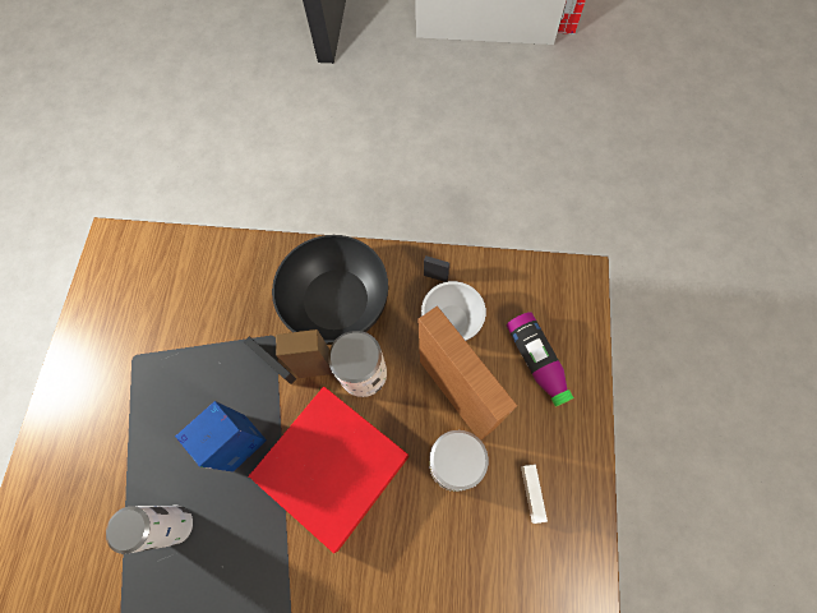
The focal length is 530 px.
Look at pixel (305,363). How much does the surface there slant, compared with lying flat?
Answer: 90°.
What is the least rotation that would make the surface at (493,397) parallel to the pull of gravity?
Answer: 90°.
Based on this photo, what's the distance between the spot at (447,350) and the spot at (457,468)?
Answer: 6.4 inches.
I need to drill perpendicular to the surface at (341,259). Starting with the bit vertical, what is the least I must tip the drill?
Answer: 40°.
